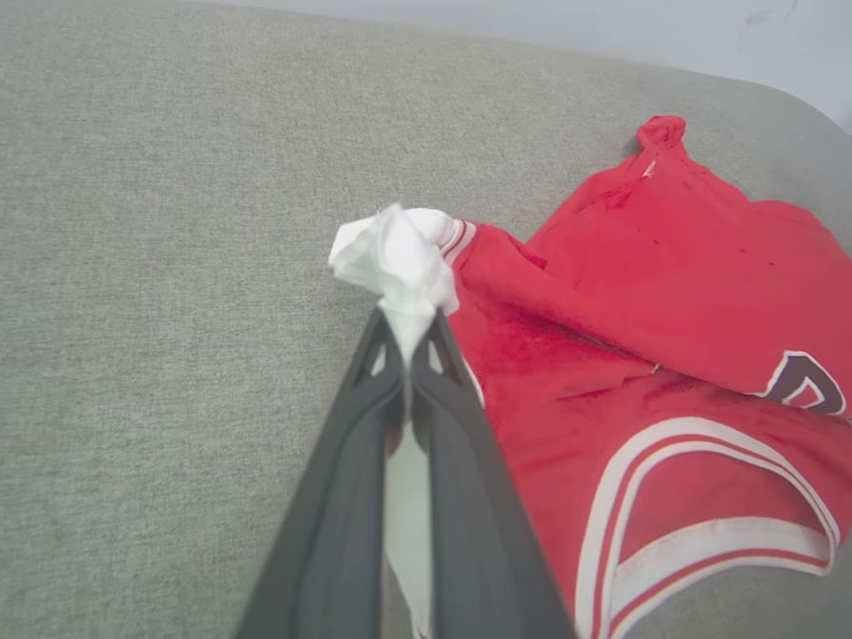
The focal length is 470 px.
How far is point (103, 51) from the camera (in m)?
0.298
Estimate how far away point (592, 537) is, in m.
0.183
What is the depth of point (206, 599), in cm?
15.3
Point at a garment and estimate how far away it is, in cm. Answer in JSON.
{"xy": [716, 376], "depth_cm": 22.1}
